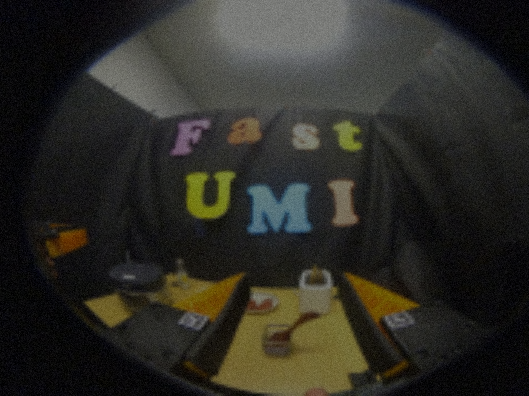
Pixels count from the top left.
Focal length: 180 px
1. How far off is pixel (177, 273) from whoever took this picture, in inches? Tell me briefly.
29.6 inches.
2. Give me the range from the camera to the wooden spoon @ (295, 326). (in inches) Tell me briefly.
Around 11.5 inches.
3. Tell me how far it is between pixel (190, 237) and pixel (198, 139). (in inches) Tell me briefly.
approx 28.7 inches
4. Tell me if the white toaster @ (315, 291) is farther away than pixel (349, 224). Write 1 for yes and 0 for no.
0
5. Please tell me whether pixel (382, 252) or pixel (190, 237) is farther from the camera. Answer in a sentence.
My answer is pixel (190, 237).
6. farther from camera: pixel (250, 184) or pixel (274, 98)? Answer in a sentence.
It would be pixel (274, 98).
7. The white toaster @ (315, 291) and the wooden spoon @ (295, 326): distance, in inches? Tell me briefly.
Best guess: 10.0 inches.
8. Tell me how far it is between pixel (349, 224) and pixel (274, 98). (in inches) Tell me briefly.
About 103.9 inches apart.
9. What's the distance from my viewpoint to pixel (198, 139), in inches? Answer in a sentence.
The camera is 43.2 inches from pixel (198, 139).
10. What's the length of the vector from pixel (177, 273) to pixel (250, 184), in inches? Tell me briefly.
Close to 28.0 inches.
